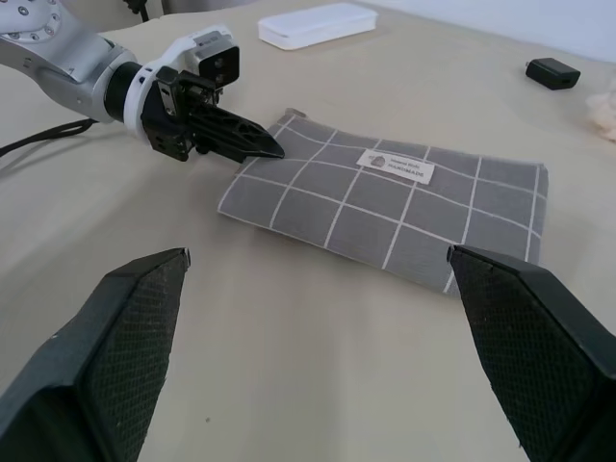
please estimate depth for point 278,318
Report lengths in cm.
22.8 cm
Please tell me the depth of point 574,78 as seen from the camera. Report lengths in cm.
47.4 cm
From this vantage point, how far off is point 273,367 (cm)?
20.6 cm
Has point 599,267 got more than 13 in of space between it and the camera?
nope
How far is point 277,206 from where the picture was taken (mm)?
256 mm
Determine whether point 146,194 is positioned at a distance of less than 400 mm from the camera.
yep
